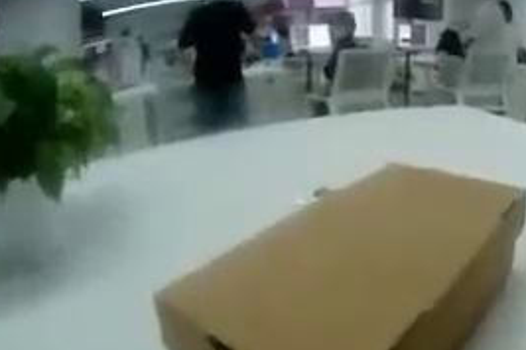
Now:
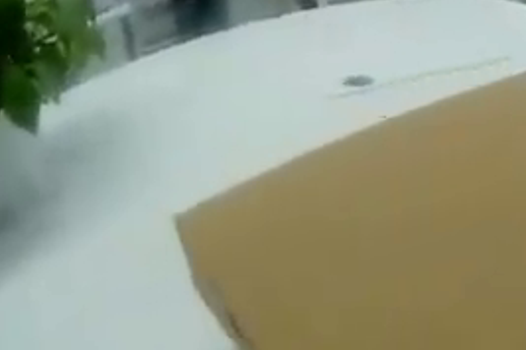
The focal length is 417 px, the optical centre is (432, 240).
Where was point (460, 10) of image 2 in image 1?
[442, 125]
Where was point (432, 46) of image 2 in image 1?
[403, 160]
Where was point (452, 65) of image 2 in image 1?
hidden
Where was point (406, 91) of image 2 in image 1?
hidden
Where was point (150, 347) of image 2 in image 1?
out of view
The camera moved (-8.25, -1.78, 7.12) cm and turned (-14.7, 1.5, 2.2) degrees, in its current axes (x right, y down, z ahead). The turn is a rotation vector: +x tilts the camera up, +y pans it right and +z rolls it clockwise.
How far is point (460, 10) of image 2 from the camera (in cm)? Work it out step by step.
In image 1: (442, 125)
Lens distortion: too large to triangulate
Depth by eye: about 88.0 cm
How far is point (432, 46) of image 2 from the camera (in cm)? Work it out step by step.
In image 1: (403, 160)
Lens distortion: too large to triangulate
Depth by eye: about 63.0 cm
